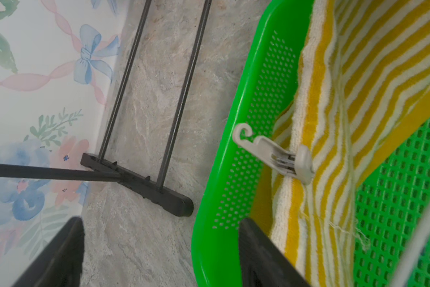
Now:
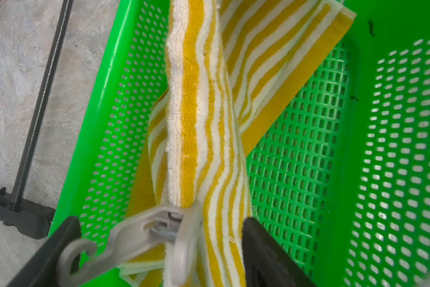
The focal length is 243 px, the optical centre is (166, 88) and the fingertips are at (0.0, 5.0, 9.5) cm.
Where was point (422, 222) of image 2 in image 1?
out of view
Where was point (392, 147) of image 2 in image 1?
out of view
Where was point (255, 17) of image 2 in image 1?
[395, 51]
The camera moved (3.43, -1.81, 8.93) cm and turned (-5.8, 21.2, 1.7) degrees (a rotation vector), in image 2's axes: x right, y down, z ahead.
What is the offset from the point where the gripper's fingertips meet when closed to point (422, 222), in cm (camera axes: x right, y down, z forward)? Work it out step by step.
In image 1: out of view, so can't triangulate
Estimated depth ≈ 15.2 cm
Right of the camera ≈ 16.1 cm
Down from the camera ≈ 7.8 cm
From the fingertips = (right, down, depth) - fingertips = (16.1, 7.8, 15.2) - (0.0, 5.0, 9.5) = (16.1, 2.8, 5.7) cm
Between the fingers? no
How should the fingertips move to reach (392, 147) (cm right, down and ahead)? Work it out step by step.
In image 1: out of view, so can't triangulate
Estimated depth ≈ 19.0 cm
Right of the camera ≈ 17.7 cm
Down from the camera ≈ 4.3 cm
From the fingertips = (right, down, depth) - fingertips = (17.7, 4.3, 19.0) - (0.0, 5.0, 9.5) = (17.7, -0.7, 9.5) cm
Between the fingers? no
